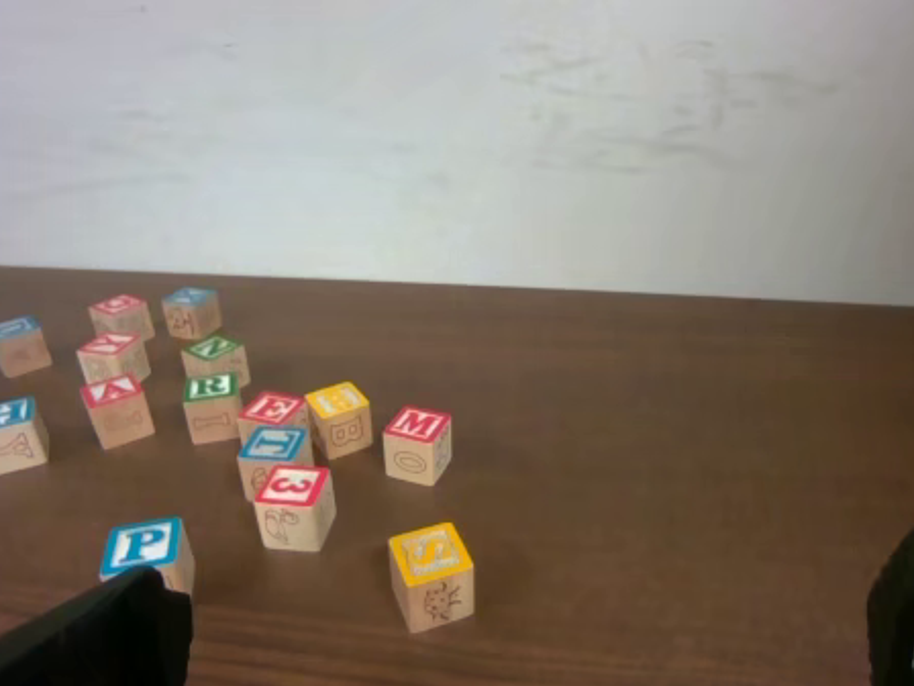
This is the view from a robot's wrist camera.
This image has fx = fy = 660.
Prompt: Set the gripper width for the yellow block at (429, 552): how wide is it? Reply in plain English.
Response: Approximately 2.9 cm.

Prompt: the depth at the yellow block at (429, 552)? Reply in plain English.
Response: That's 29.3 cm.

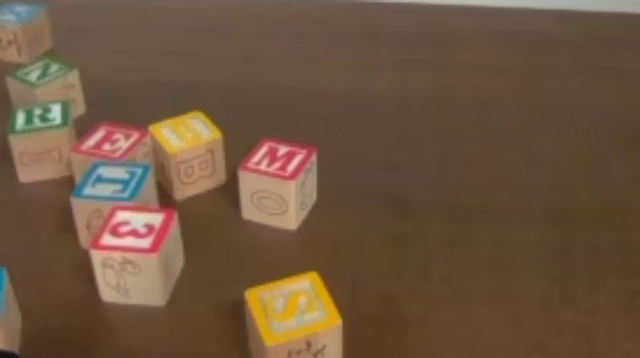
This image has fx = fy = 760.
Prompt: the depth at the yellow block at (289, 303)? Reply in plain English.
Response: That's 29.5 cm.

